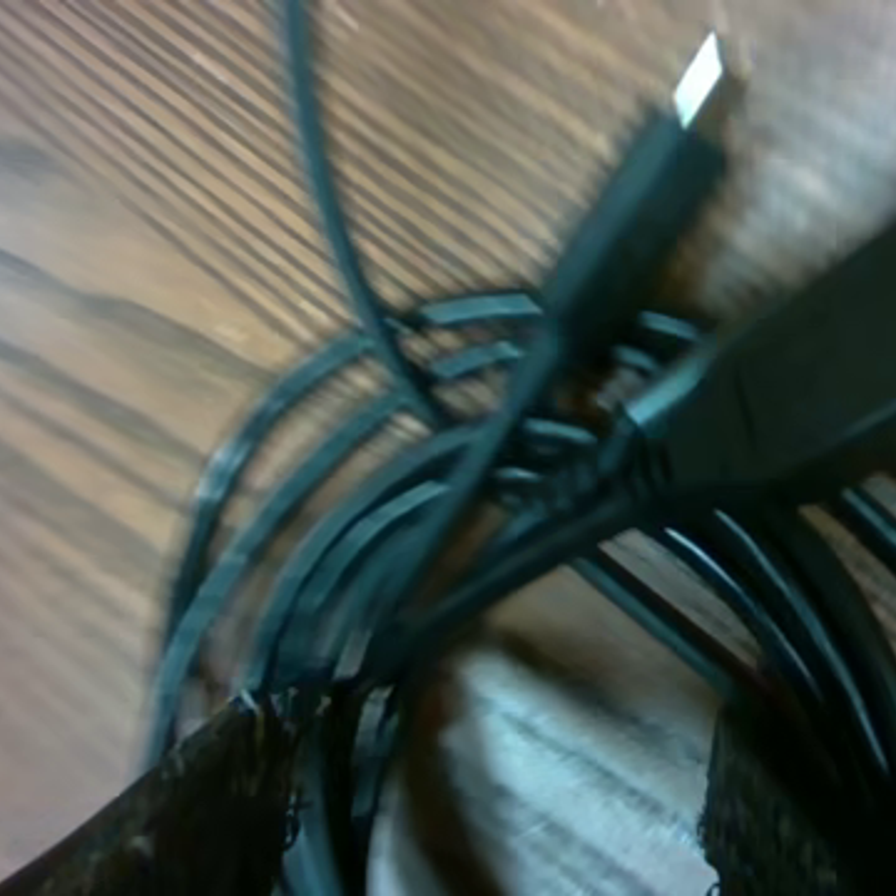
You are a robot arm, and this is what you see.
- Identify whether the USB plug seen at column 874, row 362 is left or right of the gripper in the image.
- Right.
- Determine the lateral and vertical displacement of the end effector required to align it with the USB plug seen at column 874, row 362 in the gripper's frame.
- Right: 3.8 cm, then up: 4.4 cm.
